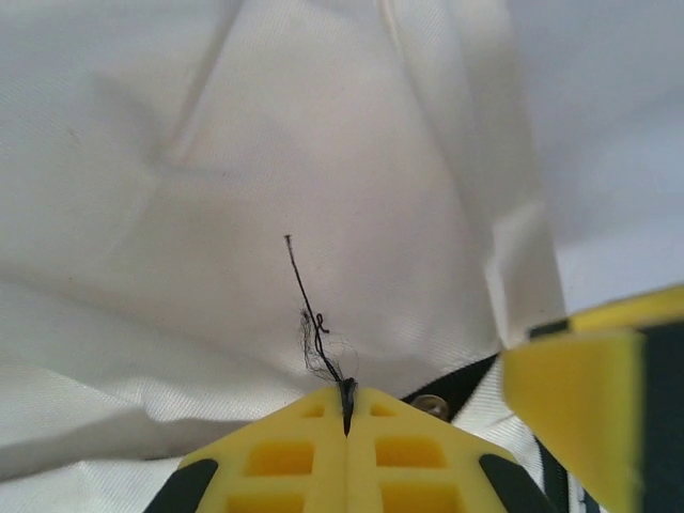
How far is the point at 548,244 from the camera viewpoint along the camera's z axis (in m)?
0.242

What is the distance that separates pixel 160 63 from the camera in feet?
0.676

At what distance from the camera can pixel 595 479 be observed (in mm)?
83

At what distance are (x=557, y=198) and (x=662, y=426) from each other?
7.67 inches

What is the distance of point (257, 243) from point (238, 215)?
0.054 feet

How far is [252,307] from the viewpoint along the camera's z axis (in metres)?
0.206

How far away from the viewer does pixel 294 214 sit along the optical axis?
0.701 ft

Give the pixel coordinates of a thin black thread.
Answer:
[304,294]

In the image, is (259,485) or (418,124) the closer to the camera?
(259,485)

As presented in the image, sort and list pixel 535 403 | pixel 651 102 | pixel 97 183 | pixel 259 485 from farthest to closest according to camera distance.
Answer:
pixel 651 102 > pixel 97 183 > pixel 535 403 > pixel 259 485

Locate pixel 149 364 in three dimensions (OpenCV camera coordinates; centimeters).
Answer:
(-8.8, 5.0, 18.9)

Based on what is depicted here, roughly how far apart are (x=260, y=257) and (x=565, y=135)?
193mm

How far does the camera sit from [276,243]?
21.1cm

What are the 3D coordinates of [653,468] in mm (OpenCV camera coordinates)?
(56, 39, 75)

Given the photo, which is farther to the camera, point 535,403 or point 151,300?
point 151,300

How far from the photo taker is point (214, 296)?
0.203 metres

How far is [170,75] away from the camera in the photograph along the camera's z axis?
0.680 ft

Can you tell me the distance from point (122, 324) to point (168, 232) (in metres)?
0.047
